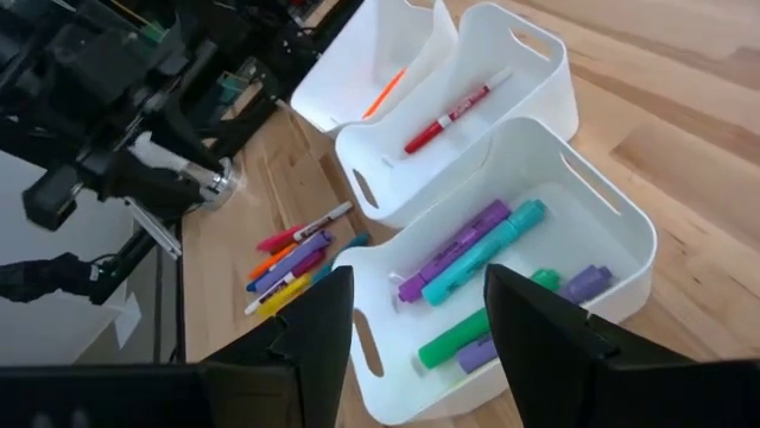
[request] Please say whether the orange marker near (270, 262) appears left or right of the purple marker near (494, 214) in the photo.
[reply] Left.
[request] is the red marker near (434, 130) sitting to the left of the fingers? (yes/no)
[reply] No.
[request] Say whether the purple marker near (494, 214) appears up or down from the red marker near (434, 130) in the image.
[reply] Down.
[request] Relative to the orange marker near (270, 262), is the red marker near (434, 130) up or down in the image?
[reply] Up.
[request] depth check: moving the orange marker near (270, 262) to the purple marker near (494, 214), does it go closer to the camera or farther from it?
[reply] Closer.
